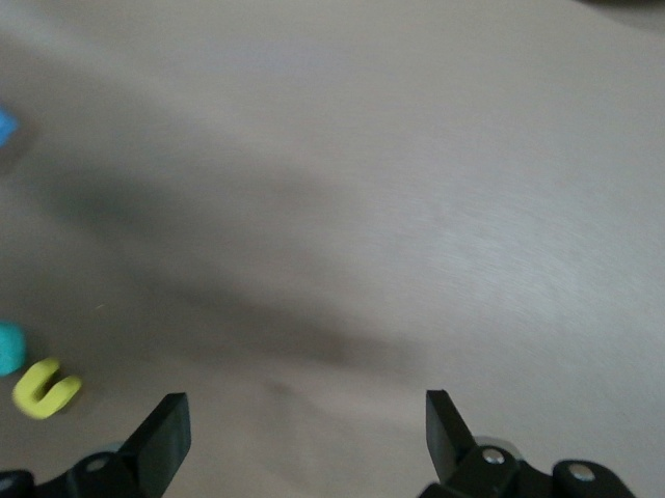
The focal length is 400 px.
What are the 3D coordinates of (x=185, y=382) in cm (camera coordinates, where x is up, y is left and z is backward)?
(-6.6, 7.5, -20.1)

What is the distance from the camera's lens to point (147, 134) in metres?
0.19

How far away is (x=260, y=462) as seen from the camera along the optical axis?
20.3 cm

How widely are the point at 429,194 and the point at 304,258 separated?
0.07 meters

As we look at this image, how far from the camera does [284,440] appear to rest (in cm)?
20.2

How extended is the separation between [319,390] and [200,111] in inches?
5.84

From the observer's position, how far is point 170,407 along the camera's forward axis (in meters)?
0.14

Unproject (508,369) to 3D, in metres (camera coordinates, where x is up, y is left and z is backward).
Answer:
(-0.059, -0.086, -0.197)

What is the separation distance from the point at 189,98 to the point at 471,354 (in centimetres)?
18.5

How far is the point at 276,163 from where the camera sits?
0.19 meters

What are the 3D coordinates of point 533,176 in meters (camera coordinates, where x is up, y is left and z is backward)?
(0.035, -0.095, -0.191)

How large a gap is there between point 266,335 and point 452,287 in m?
0.09

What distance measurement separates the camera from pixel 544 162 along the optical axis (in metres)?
0.19

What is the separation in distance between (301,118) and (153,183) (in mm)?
79

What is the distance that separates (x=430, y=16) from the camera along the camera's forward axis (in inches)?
7.34

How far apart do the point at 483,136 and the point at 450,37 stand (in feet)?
0.16

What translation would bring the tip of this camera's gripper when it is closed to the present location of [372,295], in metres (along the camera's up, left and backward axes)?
(0.038, -0.029, -0.032)

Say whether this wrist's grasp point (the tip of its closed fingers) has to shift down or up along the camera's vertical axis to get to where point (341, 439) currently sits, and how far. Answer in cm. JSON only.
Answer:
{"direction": "down", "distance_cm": 3.5}

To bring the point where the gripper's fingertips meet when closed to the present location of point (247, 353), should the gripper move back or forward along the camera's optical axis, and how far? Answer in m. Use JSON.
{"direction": "forward", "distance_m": 0.036}

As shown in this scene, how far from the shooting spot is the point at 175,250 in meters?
0.20

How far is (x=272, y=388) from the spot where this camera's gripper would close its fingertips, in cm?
4.3

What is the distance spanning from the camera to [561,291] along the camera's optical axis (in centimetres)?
19.4
